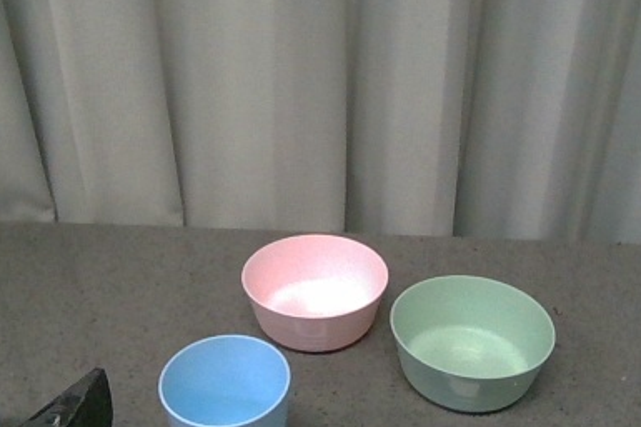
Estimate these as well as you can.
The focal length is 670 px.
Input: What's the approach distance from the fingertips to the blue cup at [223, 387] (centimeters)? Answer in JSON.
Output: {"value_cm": 25.4}
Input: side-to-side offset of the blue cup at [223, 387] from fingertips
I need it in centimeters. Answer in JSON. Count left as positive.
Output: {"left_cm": 6.9}
